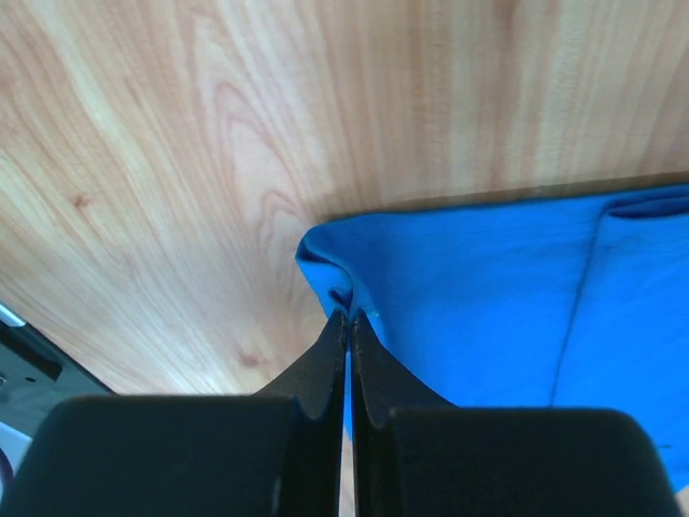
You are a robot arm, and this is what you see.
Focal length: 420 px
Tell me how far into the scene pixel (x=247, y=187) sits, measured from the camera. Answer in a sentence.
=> In this image, the depth of pixel (x=247, y=187) is roughly 159 mm.
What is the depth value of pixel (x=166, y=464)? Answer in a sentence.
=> The camera is separated from pixel (x=166, y=464) by 30 mm.
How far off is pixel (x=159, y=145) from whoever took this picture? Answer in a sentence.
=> Seen from the camera, pixel (x=159, y=145) lies at a depth of 147 mm.
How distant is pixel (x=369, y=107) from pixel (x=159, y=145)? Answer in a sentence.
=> distance from pixel (x=159, y=145) to pixel (x=369, y=107) is roughly 75 mm
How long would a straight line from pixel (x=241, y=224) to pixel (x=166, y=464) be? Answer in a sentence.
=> A straight line from pixel (x=241, y=224) to pixel (x=166, y=464) would be 149 mm long.
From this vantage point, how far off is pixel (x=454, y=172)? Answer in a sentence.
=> Looking through the camera, pixel (x=454, y=172) is about 149 mm away.
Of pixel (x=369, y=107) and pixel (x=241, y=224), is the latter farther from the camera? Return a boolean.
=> true
